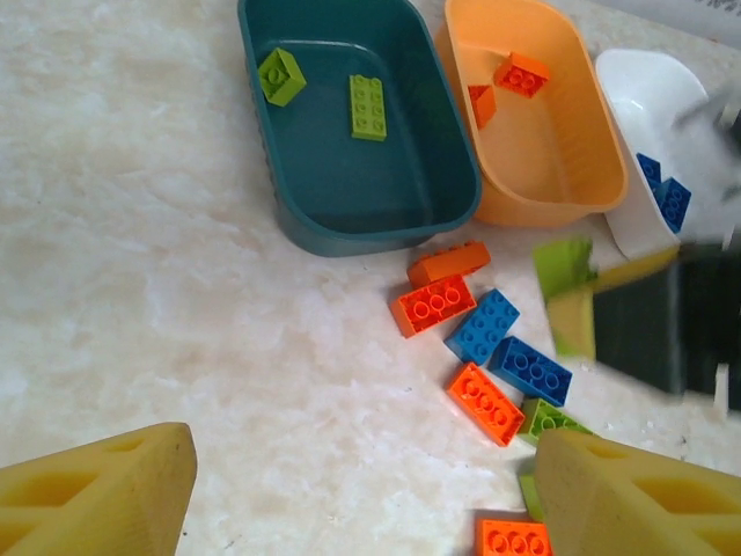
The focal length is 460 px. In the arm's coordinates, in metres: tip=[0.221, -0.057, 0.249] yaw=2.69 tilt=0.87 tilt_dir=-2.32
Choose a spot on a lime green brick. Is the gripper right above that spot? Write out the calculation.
Lime green brick: at (523, 477)
Where the gripper would land: (246, 453)
Offset right in the picture ~ 0.212 m
Offset up in the picture ~ -0.016 m
Picture right, in the arm's axes = (cos(yaw), sin(yaw)) = (cos(2.69), sin(2.69)) = (-0.900, 0.436)
Picture up, in the arm's axes = (-sin(yaw), cos(yaw)) = (-0.436, -0.900)
Move = offset right * picture right + offset up * picture up = 0.212 * (-0.900, 0.436) + (-0.016) * (-0.436, -0.900) = (-0.184, 0.107) m
Target = tip + move = (0.221, -0.057) + (-0.184, 0.107) = (0.037, 0.050) m
Length of the move = sqrt((-0.184)**2 + 0.107**2) = 0.213 m
Lined up (within 0.02 m)? 0.213 >= 0.02, so no
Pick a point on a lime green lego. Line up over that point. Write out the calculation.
Lime green lego: at (281, 78)
Where the gripper would land: (246, 453)
Offset right in the picture ~ -0.003 m
Offset up in the picture ~ 0.295 m
Picture right, in the arm's axes = (cos(yaw), sin(yaw)) = (cos(2.69), sin(2.69)) = (-0.900, 0.436)
Picture up, in the arm's axes = (-sin(yaw), cos(yaw)) = (-0.436, -0.900)
Move = offset right * picture right + offset up * picture up = -0.003 * (-0.900, 0.436) + 0.295 * (-0.436, -0.900) = (-0.126, -0.267) m
Target = tip + move = (0.221, -0.057) + (-0.126, -0.267) = (0.095, -0.324) m
Length of the move = sqrt((-0.126)**2 + (-0.267)**2) = 0.295 m
Lined up already (within 0.02 m)? 0.295 >= 0.02, so no
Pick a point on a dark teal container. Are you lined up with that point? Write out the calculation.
Dark teal container: at (353, 196)
Where the gripper would land: (246, 453)
Offset right in the picture ~ 0.071 m
Offset up in the picture ~ 0.210 m
Picture right, in the arm's axes = (cos(yaw), sin(yaw)) = (cos(2.69), sin(2.69)) = (-0.900, 0.436)
Picture up, in the arm's axes = (-sin(yaw), cos(yaw)) = (-0.436, -0.900)
Move = offset right * picture right + offset up * picture up = 0.071 * (-0.900, 0.436) + 0.210 * (-0.436, -0.900) = (-0.155, -0.158) m
Target = tip + move = (0.221, -0.057) + (-0.155, -0.158) = (0.066, -0.215) m
Length of the move = sqrt((-0.155)**2 + (-0.158)**2) = 0.221 m
Lined up (within 0.02 m)? 0.221 >= 0.02, so no
